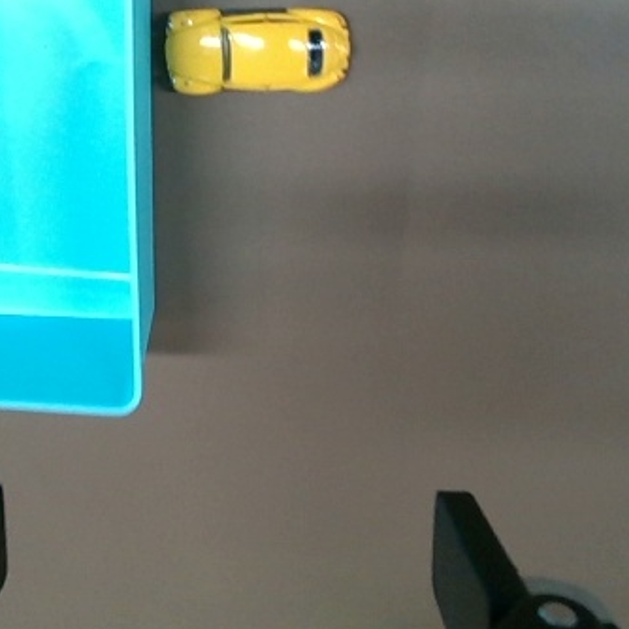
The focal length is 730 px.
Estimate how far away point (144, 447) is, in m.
0.537
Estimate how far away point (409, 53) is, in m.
0.435
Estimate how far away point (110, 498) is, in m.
0.554
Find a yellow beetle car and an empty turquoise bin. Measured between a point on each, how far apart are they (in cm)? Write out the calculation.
Yellow beetle car: at (255, 53), depth ≈ 40.9 cm
Empty turquoise bin: at (138, 174), depth ≈ 38.0 cm
Gap across the image ≈ 9.3 cm
Depth gap = 40.9 - 38.0 = 2.9 cm
Straight-line distance = √(gap across the image² + depth gap²) = √(9.3² + 2.9²) = 9.7 cm
